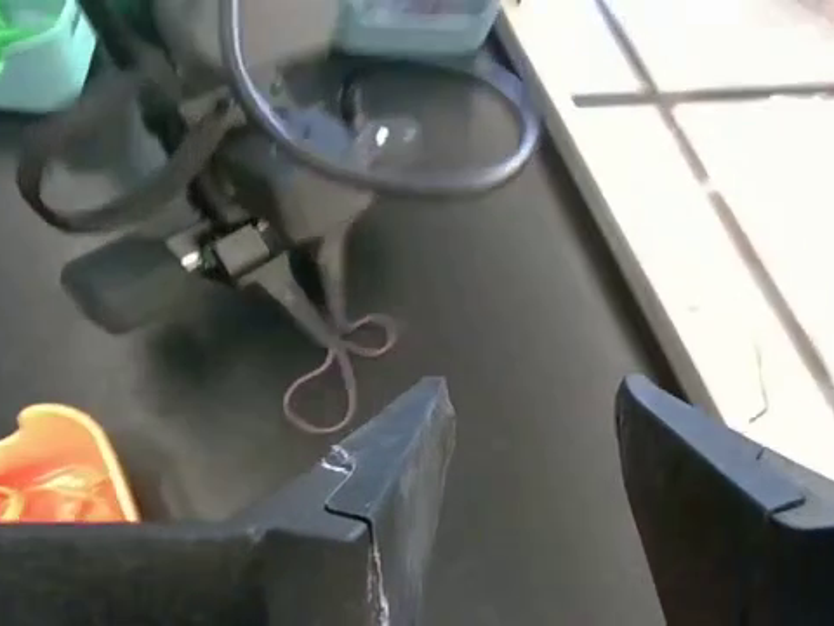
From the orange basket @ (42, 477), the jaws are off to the right as seen in the photo.
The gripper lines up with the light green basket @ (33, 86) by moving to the left.
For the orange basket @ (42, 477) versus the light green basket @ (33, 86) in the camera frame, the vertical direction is down.
